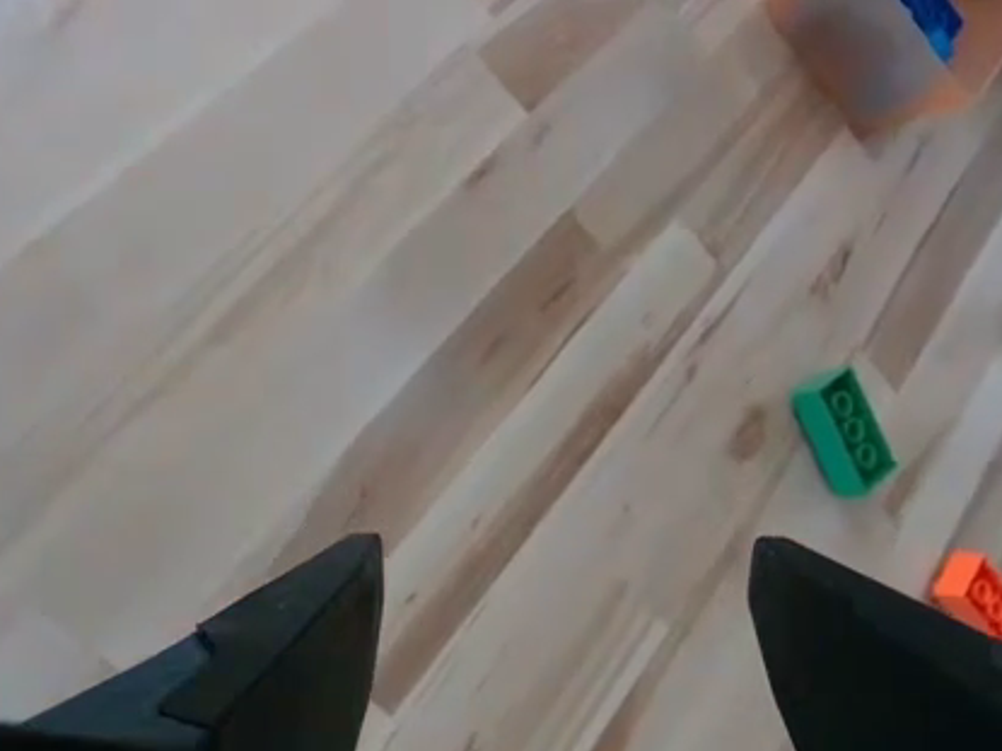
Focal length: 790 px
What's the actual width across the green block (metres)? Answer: Around 0.040 m.
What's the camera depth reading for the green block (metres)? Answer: Around 0.418 m.
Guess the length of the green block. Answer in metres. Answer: Around 0.072 m.
